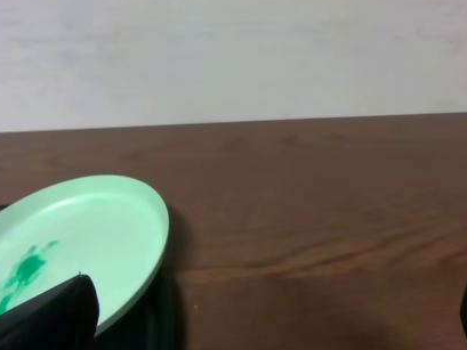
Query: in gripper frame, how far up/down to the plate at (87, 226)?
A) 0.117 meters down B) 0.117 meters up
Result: A)
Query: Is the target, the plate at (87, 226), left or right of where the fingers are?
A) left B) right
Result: A)
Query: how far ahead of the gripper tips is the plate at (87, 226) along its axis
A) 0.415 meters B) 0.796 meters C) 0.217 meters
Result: C)
